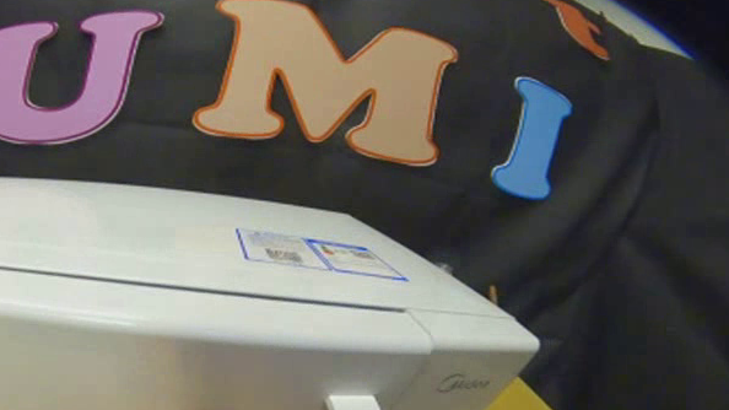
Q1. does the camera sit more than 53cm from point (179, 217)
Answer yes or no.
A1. no

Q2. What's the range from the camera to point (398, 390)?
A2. ~14.8cm

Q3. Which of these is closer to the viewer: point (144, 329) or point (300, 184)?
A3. point (144, 329)

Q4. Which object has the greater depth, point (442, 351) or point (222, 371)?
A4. point (442, 351)

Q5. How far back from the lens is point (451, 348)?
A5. ~15.1cm

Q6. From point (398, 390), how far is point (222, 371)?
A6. ~7.7cm

